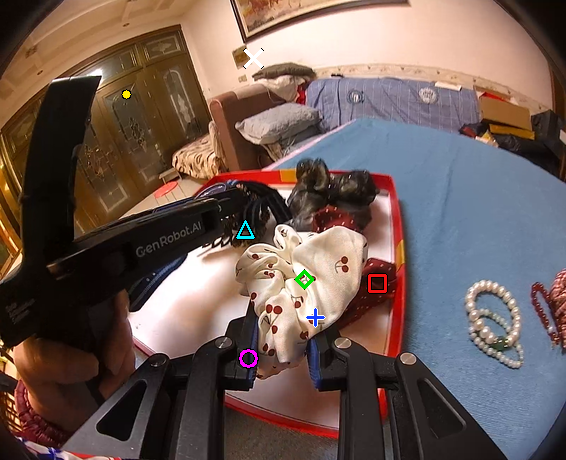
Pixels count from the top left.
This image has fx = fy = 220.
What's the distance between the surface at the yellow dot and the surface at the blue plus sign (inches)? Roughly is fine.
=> 150 in
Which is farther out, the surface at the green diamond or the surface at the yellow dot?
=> the surface at the yellow dot
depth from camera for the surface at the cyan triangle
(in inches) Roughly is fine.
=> 8 in
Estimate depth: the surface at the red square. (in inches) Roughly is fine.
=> 6 in
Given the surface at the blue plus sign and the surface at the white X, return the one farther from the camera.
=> the surface at the white X
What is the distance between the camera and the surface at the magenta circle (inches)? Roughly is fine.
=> 3 in
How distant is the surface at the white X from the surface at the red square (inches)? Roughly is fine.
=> 115 in
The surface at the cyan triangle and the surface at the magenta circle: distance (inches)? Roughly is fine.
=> 5 in
